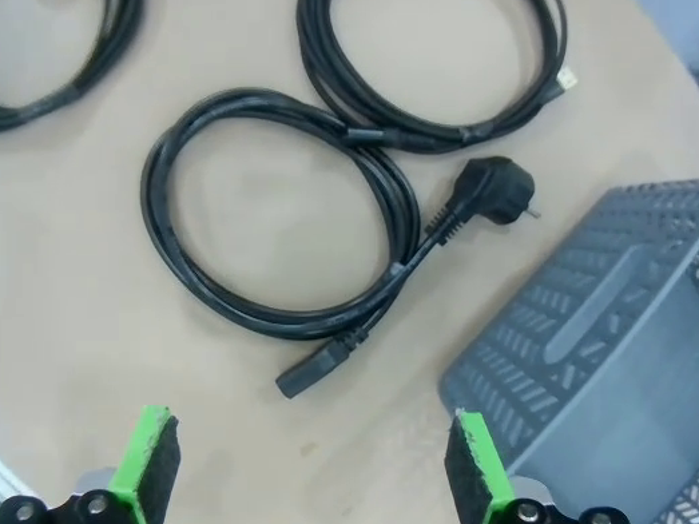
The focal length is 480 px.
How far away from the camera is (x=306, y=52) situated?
0.879ft

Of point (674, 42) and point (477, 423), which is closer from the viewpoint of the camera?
point (477, 423)

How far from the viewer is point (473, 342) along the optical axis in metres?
0.307

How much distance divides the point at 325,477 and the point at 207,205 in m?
0.196

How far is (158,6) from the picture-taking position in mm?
261

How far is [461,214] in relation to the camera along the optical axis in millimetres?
270

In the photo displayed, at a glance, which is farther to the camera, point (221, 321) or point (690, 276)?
point (690, 276)

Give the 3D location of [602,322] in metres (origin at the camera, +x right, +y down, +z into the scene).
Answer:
(0.122, 0.028, 0.213)

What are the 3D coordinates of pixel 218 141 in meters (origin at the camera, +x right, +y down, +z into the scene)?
(-0.078, -0.072, 0.277)

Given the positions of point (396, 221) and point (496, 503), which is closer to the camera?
point (496, 503)

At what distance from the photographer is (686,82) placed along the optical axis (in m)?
0.301

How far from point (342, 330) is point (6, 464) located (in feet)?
0.940

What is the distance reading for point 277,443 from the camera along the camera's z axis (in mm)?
304

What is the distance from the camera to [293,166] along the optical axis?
0.930 ft

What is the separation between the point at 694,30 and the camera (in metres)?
1.181

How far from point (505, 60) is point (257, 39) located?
158mm

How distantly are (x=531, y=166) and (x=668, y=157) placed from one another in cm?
12.5
